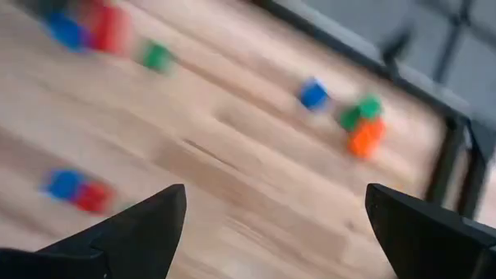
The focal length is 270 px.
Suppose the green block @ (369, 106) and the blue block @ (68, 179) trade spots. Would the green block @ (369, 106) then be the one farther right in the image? no
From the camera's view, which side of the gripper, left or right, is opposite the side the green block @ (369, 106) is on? left
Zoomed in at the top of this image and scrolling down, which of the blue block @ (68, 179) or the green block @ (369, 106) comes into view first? the green block
